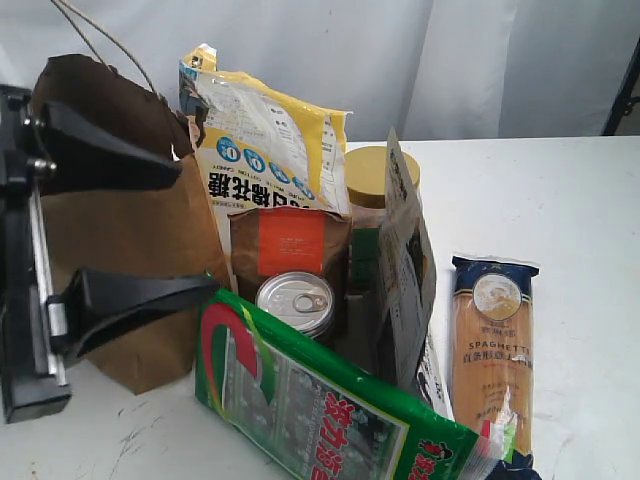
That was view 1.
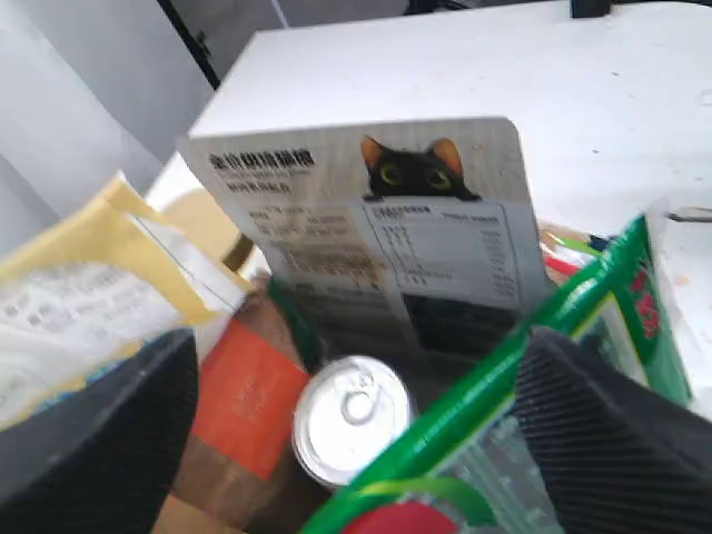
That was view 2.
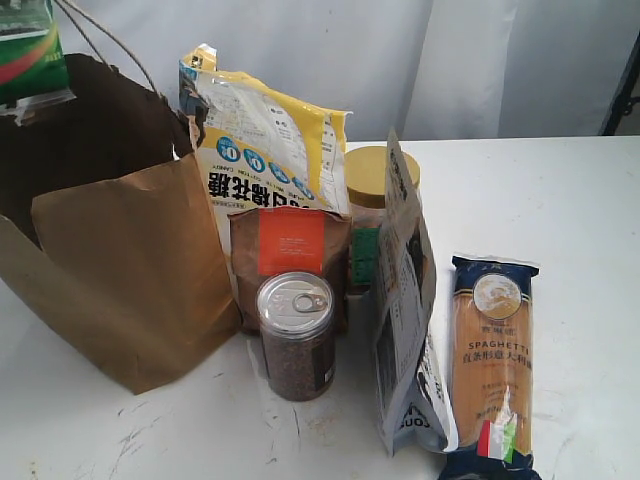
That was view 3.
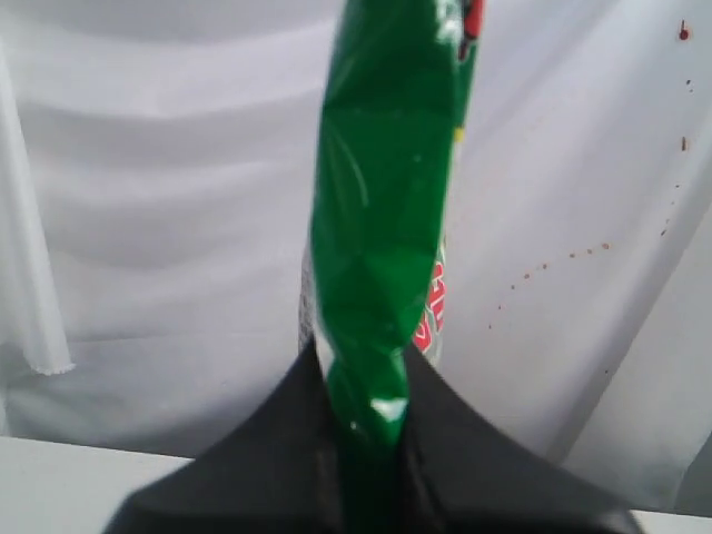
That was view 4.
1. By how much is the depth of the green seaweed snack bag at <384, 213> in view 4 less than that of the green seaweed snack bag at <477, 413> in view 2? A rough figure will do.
8 inches
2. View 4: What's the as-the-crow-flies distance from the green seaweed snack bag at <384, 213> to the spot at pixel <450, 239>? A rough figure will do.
25 inches
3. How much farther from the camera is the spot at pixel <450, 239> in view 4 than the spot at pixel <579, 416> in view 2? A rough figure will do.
24 inches
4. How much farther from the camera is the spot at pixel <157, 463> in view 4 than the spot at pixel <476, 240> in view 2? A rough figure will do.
13 inches
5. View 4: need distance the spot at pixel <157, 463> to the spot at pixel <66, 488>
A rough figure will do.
4 inches
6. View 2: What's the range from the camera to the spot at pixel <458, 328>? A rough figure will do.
14 inches
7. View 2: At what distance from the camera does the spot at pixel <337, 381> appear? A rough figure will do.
13 inches
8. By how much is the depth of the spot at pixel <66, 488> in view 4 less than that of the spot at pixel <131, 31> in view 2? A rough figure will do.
13 inches
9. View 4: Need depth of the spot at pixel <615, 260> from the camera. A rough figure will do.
28 inches
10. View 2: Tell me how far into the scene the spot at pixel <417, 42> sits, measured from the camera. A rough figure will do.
29 inches
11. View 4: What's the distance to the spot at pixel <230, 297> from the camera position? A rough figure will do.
29 inches
